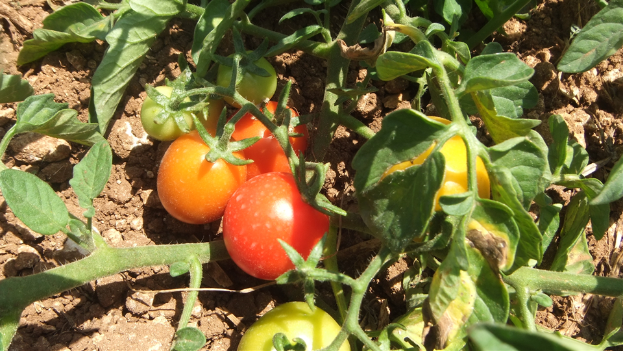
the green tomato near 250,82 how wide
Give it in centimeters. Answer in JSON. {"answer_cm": 3.7}
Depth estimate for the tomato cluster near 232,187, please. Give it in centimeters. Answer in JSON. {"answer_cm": 37.2}
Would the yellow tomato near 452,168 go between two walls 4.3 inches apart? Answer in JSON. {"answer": true}
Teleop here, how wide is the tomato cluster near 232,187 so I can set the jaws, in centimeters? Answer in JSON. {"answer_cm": 8.6}
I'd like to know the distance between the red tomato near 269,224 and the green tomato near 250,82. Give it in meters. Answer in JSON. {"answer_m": 0.092}
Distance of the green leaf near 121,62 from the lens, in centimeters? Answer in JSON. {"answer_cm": 37.8}
